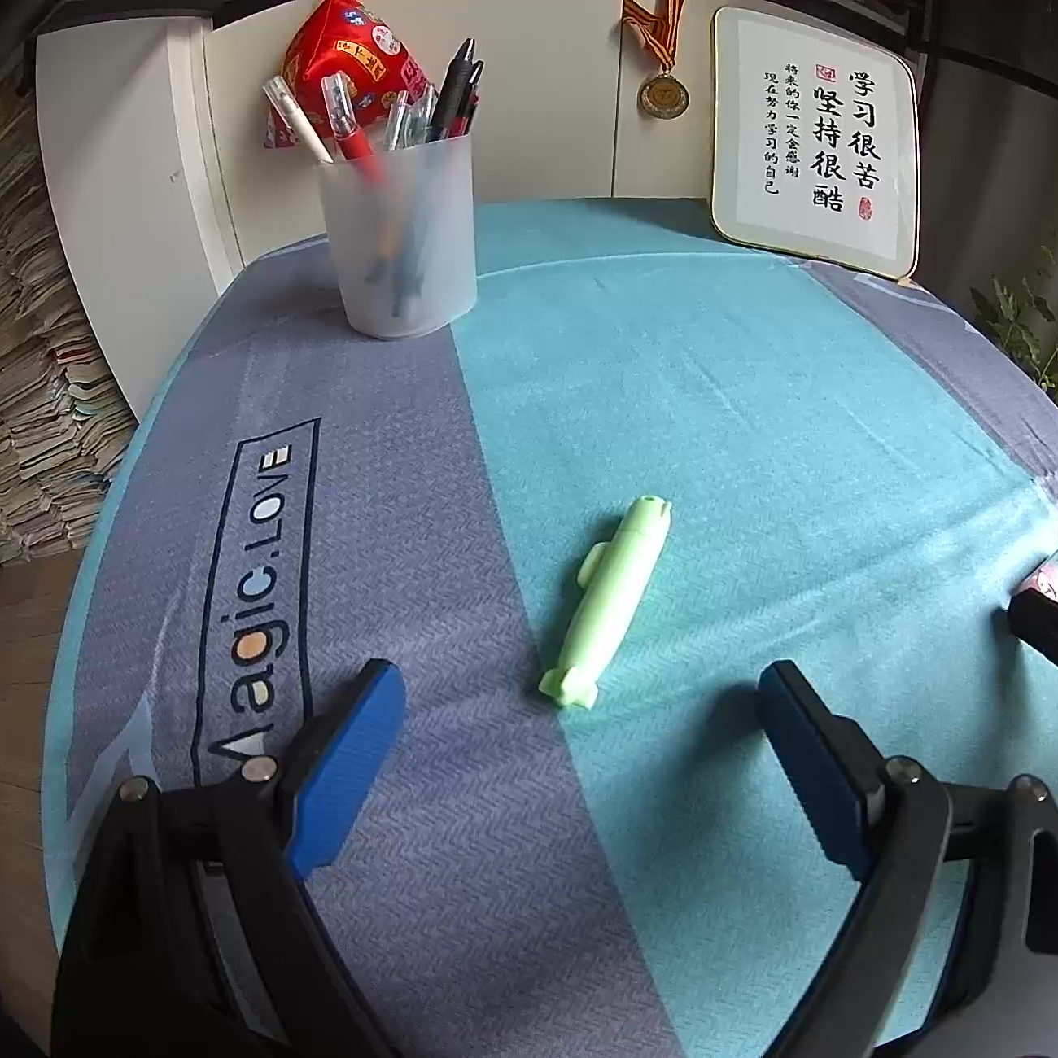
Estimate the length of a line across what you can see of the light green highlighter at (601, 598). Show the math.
Real span ≈ 1.4 cm
Endpoints: (581, 589), (635, 613)
Span in pixels = sqrt((635 - 581)^2 + (613 - 589)^2) = 59 px
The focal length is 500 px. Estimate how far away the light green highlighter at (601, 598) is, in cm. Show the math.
Distance from the camera = focal length * real span / span in pixels = 500 * 1.4 / 59 = 11.9 cm
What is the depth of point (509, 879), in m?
0.09
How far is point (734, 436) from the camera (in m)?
0.18
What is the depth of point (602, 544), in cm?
13.8
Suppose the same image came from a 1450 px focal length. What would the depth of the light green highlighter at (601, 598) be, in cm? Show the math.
Distance from the camera = focal length * real span / span in pixels = 1450 * 1.4 / 59 = 34.4 cm
